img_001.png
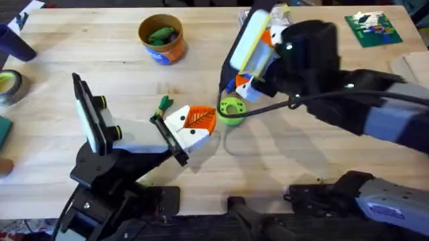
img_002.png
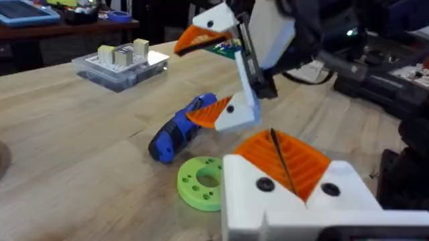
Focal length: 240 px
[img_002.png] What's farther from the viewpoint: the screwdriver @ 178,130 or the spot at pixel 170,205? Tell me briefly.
The screwdriver @ 178,130, I'd say.
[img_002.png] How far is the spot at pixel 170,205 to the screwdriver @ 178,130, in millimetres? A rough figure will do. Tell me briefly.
Around 119 millimeters, point to point.
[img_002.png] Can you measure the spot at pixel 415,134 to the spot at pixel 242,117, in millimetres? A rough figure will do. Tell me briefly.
Around 267 millimeters.
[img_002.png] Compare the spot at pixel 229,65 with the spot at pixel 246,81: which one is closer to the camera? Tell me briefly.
Closer: the spot at pixel 246,81
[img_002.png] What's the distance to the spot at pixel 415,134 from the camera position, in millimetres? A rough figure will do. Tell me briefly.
About 355 millimeters from the camera.
